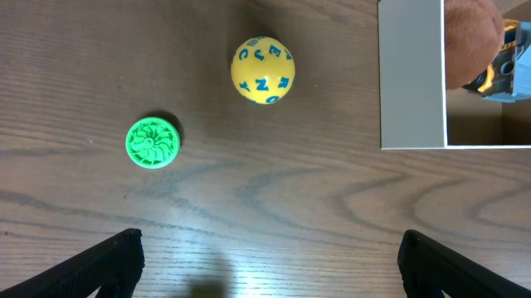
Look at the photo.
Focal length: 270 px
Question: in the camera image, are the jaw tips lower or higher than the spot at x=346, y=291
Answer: higher

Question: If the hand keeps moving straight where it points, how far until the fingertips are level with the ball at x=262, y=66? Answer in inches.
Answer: 7.3 inches

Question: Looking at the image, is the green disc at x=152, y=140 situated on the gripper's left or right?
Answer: left

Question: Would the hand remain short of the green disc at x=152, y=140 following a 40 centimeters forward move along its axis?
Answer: no

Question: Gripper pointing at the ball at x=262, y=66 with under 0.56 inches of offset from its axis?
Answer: no

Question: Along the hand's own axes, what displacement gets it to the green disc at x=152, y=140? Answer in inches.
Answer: 4.5 inches to the left, then 1.5 inches down, then 6.8 inches forward

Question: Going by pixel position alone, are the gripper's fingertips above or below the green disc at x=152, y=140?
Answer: below

